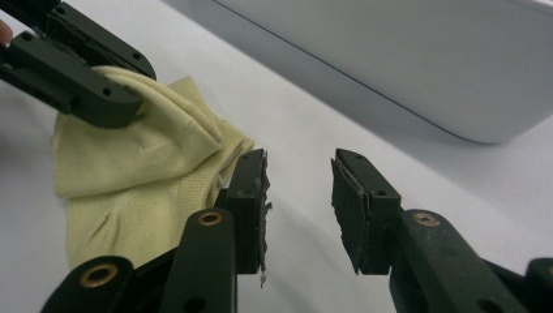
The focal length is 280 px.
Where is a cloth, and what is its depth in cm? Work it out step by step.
Position in the image: (141, 174)
Edges: (66, 248), (194, 85)
Apparent span = sqrt((194 - 66)^2 + (248 - 85)^2) = 207 px
Actual span: about 10.0 cm
Distance = focal length * actual span / apparent span = 280 * 10.0 / 207 = 13.5 cm
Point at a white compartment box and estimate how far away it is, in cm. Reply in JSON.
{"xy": [454, 55], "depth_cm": 12.7}
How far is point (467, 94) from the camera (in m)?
0.136
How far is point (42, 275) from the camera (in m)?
0.129
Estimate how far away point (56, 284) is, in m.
0.126
